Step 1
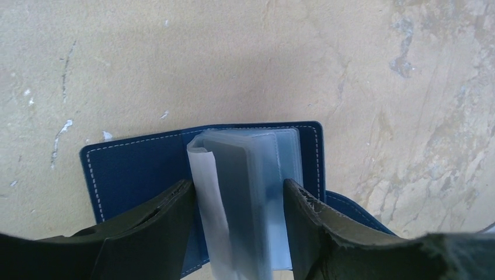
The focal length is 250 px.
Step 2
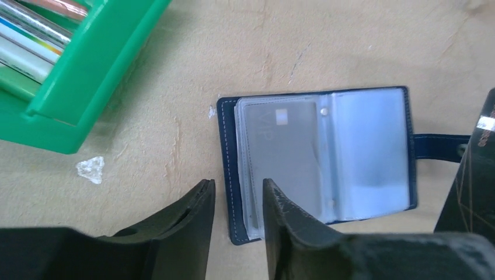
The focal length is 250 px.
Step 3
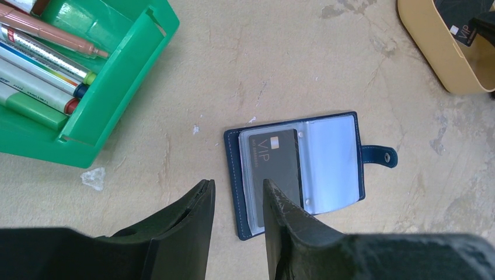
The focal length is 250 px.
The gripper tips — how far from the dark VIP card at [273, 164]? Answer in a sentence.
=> Distance from the claw tips to the dark VIP card at [273, 164] is estimated at 9.0 cm.
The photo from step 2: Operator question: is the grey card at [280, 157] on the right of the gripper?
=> Yes
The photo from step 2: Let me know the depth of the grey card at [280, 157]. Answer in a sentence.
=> The grey card at [280, 157] is at a depth of 17.7 cm.
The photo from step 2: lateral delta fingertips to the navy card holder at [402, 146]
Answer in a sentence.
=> With respect to the gripper tips, the lateral displacement of the navy card holder at [402, 146] is 12.7 cm right.
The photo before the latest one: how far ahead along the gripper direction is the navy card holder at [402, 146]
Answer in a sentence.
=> Along the tool axis, the navy card holder at [402, 146] sits beyond the tool tip by 4.8 cm.
